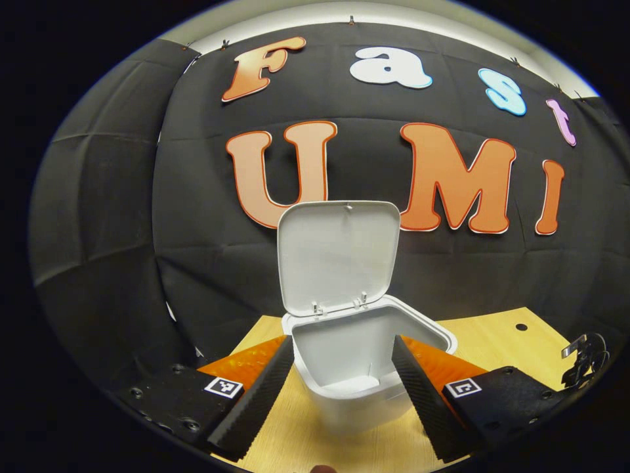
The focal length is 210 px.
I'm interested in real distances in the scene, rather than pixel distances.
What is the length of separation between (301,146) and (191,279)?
639 mm

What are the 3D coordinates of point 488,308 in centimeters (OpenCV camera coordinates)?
(68.6, 32.4, 58.3)

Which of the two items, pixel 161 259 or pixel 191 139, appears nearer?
pixel 191 139

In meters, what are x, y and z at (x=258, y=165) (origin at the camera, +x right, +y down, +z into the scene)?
(-0.164, -0.227, 0.558)

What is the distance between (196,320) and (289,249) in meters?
0.73

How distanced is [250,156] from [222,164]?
0.343ft

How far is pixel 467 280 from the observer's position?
555 millimetres

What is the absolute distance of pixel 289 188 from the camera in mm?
561

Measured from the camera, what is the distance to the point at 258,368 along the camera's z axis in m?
0.09

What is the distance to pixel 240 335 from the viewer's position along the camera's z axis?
0.79 meters

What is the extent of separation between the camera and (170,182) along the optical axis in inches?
22.37

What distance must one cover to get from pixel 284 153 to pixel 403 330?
567mm

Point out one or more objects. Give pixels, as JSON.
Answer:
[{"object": "white bin", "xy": [347, 407]}]

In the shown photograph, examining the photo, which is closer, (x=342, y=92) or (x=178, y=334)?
(x=342, y=92)

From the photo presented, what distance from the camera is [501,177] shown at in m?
0.41

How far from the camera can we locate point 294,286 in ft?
1.10

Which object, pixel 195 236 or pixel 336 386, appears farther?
pixel 195 236

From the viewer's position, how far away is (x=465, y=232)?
1.624ft
